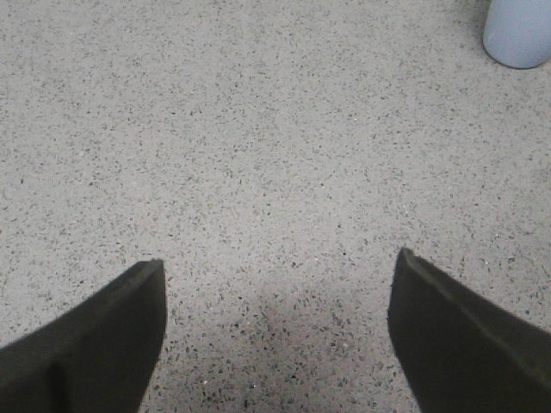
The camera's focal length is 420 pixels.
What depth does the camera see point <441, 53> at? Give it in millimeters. approximately 358 millimeters
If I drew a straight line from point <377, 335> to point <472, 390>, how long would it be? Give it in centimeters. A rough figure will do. approximately 18 centimeters
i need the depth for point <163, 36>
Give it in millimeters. approximately 369 millimeters
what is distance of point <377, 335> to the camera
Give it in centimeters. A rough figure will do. approximately 25 centimeters
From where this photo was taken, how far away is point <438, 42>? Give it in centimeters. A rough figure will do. approximately 36 centimeters
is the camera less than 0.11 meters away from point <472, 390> yes
